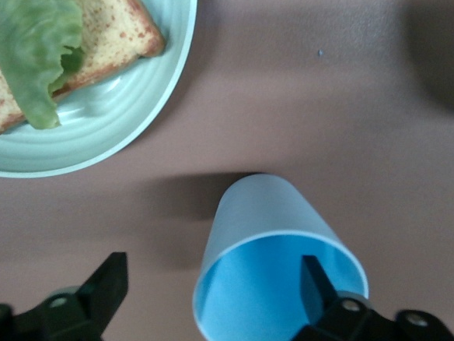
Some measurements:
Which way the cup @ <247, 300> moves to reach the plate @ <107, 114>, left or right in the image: left.
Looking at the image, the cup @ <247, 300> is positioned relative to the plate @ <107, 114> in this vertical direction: down.
